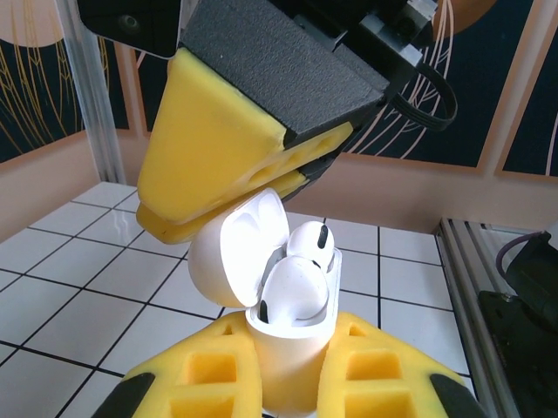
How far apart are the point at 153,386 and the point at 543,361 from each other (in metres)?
0.45

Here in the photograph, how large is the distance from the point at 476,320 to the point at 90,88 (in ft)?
2.60

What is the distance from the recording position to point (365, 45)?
0.11 metres

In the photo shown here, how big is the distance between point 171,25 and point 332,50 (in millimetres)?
88

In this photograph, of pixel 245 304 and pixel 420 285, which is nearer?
pixel 245 304

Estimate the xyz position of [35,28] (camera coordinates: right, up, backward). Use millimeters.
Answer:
(-413, 312, -583)

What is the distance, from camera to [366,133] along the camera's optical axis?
25.04 inches

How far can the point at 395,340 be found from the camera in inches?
2.94

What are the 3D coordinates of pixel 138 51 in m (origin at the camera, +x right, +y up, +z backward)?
(-0.269, 0.308, -0.661)

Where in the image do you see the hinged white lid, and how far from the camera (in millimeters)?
(236, 249), 81 millimeters

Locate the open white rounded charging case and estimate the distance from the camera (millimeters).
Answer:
(283,353), 73 millimeters

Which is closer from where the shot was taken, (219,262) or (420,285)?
(219,262)

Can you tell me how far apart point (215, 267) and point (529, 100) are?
0.66 meters

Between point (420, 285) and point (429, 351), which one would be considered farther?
point (420, 285)

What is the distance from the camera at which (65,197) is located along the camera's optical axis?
69.7cm

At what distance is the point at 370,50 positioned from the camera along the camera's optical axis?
0.11 metres

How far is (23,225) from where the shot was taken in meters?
0.61

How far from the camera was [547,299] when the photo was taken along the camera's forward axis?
0.33 meters

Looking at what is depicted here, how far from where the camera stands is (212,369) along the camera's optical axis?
71mm
